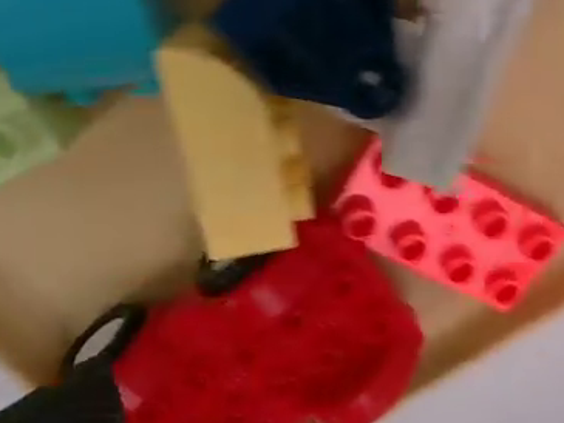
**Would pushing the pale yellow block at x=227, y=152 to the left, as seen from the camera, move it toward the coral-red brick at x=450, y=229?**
no

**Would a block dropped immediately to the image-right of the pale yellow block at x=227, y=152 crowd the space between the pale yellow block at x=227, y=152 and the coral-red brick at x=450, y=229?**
yes

